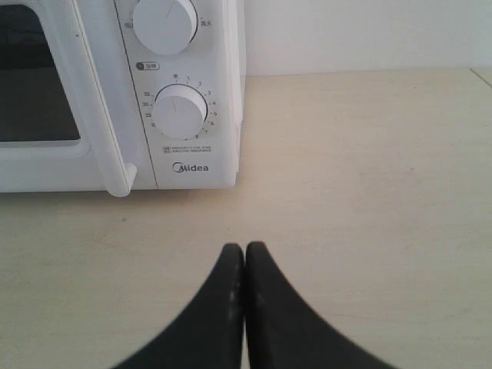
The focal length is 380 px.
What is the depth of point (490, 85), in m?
0.596
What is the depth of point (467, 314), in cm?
28.2
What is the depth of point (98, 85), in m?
0.295
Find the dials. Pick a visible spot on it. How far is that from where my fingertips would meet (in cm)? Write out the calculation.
Where the fingertips would meet: pixel (243, 268), depth ~ 12.0 cm
Dials: pixel (180, 109), depth ~ 31.9 cm
Ahead = object depth - fingertip depth = 31.9 - 12.0 = 19.9 cm
Right of the fingertips ~ -5.4 cm
Down from the fingertips ~ -8.1 cm
Distance = sqrt(ahead**2 + right**2 + down**2) = sqrt(19.9**2 + (-5.4)**2 + (-8.1)**2) = 22.2 cm
